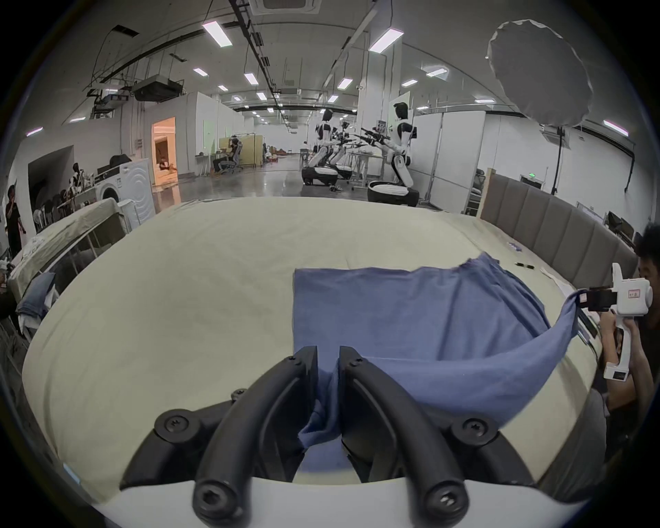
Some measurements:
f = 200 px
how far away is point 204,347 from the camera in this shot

22.2 cm.

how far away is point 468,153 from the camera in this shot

207.6 cm.

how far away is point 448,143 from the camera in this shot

245.1 cm.

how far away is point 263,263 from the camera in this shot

41.6 cm.

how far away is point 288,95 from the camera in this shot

555.3 cm.

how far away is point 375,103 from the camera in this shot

443.5 cm.

